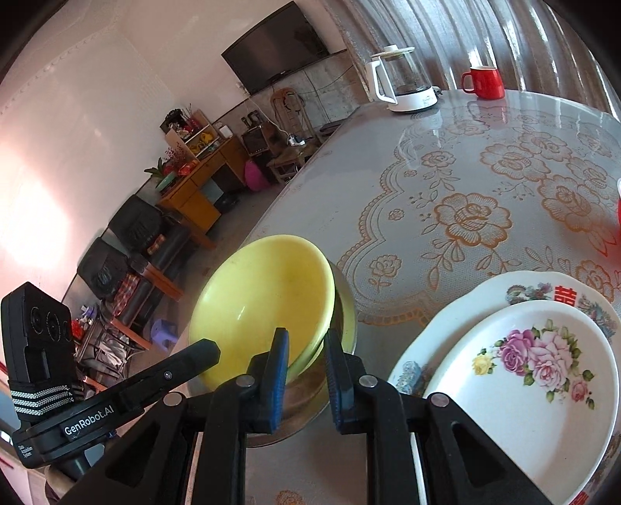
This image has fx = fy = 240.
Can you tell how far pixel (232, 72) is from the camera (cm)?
about 167.7 cm
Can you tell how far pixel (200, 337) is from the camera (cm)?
about 16.7 cm
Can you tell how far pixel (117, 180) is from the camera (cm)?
about 194.3 cm
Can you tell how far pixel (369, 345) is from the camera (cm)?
about 18.3 cm
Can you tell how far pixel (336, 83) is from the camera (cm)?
about 148.3 cm
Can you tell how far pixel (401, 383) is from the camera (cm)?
about 11.7 cm
